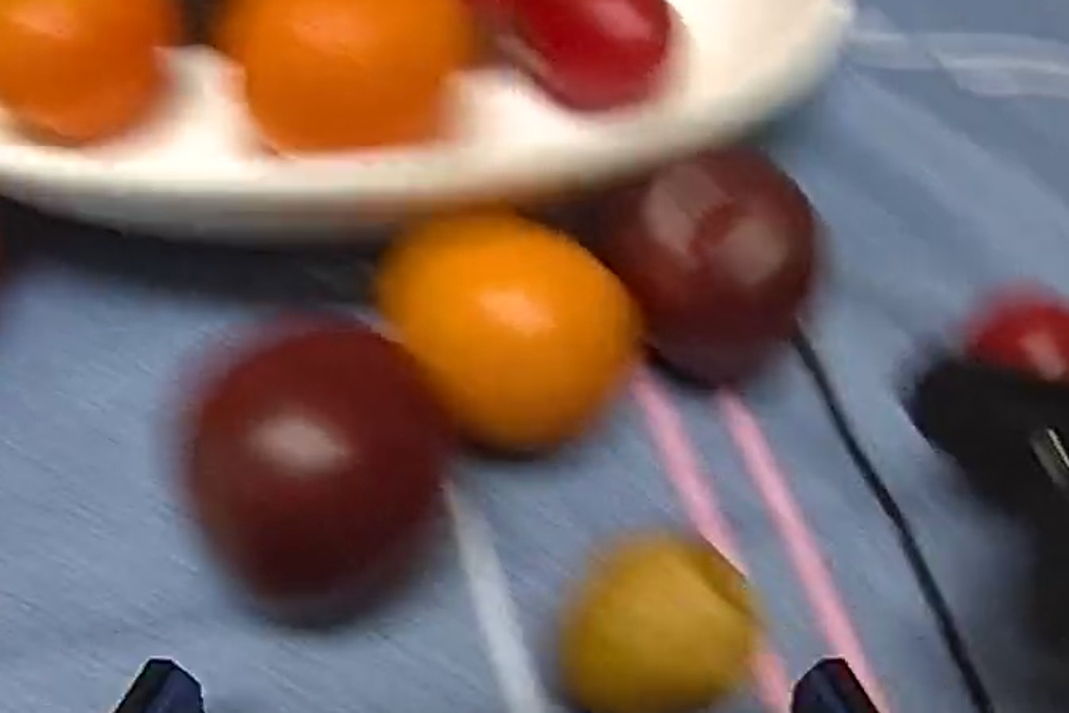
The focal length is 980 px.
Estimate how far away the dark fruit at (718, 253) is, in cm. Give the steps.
True size ≈ 3.4 cm
Opposite edges: (672, 165), (771, 352)
Size in the image = √((771 − 672)² + (352 − 165)²) = 212 px
Depth = focal length × true size ÷ size in the image = 980 × 3.4 ÷ 212 = 15.7 cm
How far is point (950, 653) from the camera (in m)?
0.15
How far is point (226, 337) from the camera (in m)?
0.17
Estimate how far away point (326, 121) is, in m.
0.16
